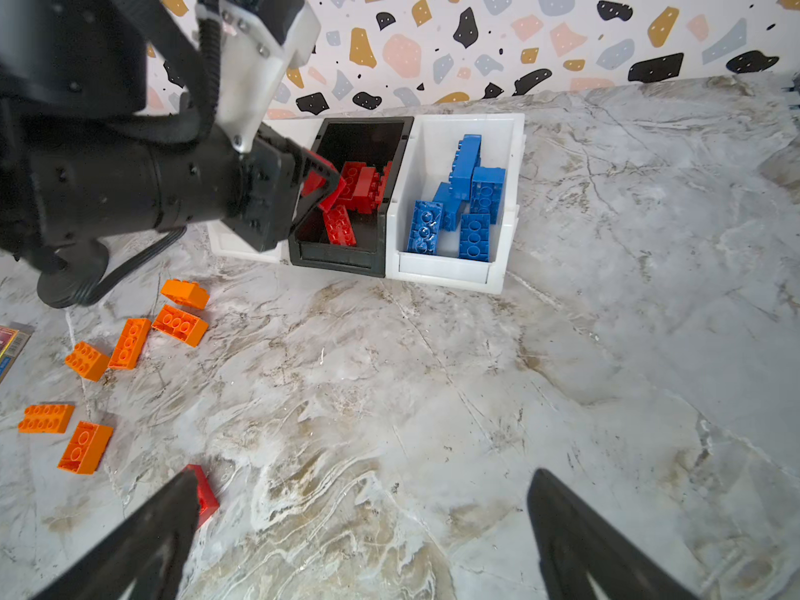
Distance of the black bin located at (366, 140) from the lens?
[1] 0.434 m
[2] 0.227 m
1
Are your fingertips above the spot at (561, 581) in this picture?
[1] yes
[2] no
1
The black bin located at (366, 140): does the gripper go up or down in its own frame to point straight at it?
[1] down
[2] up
2
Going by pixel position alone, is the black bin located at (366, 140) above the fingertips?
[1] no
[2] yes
2
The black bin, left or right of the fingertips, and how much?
0.008 m to the right
